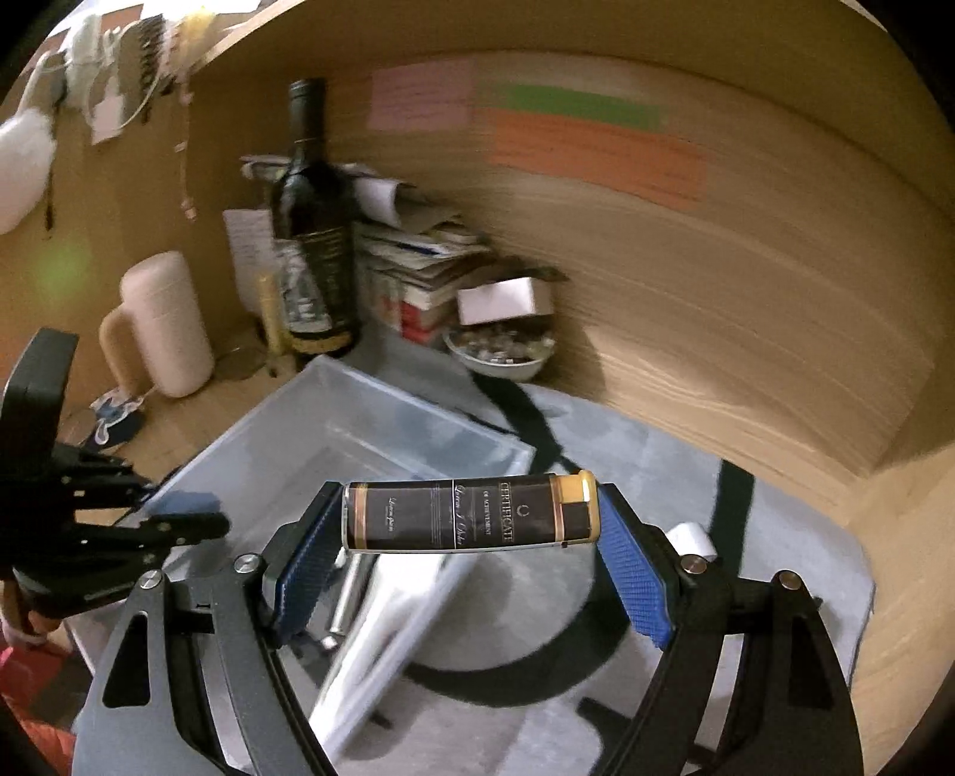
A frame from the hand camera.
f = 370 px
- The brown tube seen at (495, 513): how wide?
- 0.9 inches
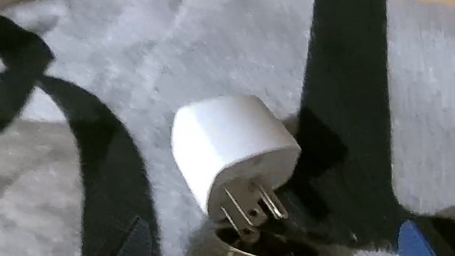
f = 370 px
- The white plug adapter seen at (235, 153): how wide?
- 1.5 inches
